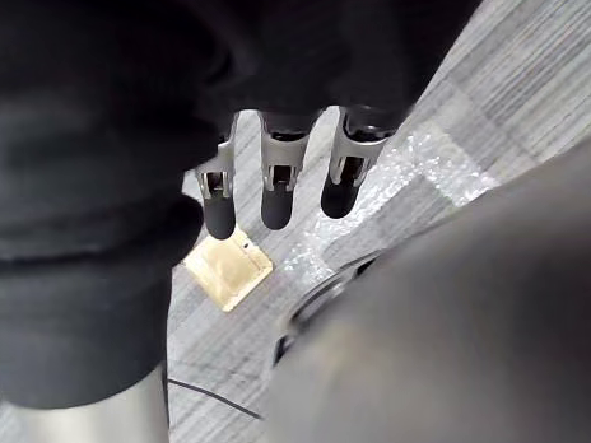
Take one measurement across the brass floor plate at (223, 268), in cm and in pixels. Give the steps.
Real size: about 10.6 cm
Endpoints: (204, 288), (250, 242)
Apparent size = sqrt((250 - 204)^2 + (288 - 242)^2) = 65 px
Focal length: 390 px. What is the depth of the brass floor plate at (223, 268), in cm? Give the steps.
Distance from the camera = focal length * real size / apparent size = 390 * 10.6 / 65 = 63.6 cm
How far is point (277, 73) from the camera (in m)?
0.062
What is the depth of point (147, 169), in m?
0.048
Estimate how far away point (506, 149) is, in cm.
54.8
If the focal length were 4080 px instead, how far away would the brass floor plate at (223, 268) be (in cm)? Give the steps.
Distance from the camera = focal length * real size / apparent size = 4080 * 10.6 / 65 = 665.4 cm
